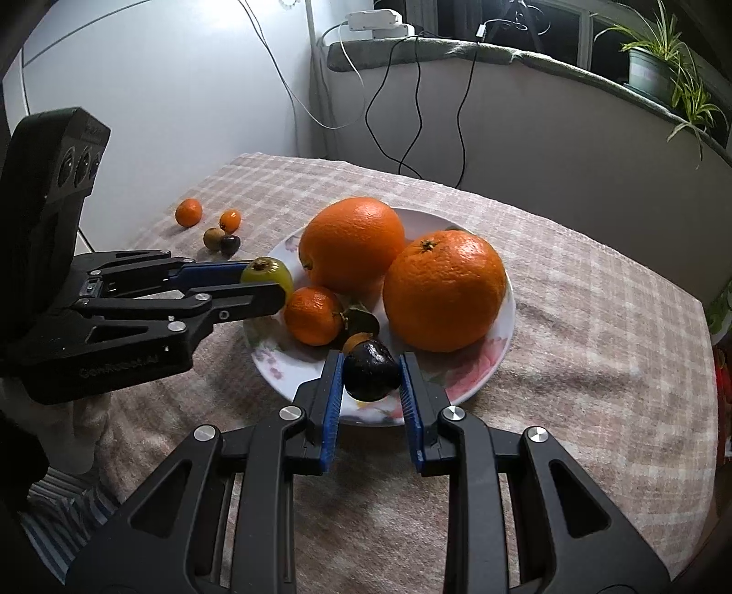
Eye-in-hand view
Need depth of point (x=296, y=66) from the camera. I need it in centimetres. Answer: I'd say 49.6cm.
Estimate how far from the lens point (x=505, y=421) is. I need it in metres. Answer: Looks like 0.142m.
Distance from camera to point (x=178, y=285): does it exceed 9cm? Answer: Yes.
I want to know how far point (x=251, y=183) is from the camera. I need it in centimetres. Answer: The depth is 37.5cm.
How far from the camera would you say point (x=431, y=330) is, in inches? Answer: Roughly 5.6in from the viewpoint.
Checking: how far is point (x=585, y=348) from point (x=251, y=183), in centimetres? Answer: approx 44.8cm
